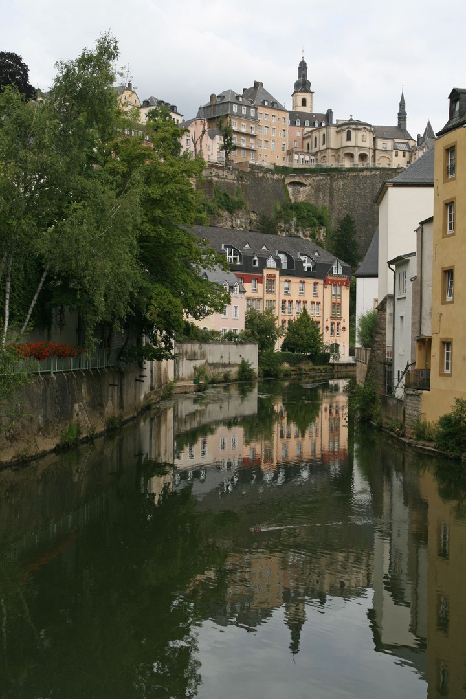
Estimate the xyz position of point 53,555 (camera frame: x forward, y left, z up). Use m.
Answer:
(14.11, 3.29, -3.77)

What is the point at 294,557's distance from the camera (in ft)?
45.8

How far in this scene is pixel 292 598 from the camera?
12.0 m

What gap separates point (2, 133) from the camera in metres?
20.6

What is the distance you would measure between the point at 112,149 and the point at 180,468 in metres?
13.1

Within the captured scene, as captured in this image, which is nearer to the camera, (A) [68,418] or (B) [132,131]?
(A) [68,418]

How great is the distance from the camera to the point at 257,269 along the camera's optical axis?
79125 mm

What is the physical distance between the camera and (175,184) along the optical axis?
29.2m

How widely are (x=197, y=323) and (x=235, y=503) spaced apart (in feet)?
152

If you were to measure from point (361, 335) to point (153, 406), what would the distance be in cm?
1740

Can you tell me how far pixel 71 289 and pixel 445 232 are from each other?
12580 millimetres

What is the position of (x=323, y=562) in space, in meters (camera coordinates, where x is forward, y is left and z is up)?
(13.75, -1.62, -3.80)

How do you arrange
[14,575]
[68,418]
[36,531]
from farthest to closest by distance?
[68,418] → [36,531] → [14,575]

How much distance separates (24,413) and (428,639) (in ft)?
43.2

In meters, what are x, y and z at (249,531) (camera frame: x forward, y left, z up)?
(15.81, -0.34, -3.74)

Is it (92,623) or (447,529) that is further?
(447,529)

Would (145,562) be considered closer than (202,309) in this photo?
Yes

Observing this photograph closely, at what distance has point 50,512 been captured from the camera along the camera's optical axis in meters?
17.2

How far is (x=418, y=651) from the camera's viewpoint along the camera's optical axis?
10.3 metres

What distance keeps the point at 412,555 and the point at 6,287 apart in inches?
536

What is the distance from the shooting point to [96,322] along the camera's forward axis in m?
25.1

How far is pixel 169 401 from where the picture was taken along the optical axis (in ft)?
144

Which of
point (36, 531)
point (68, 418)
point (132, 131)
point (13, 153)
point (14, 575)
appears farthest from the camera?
point (132, 131)
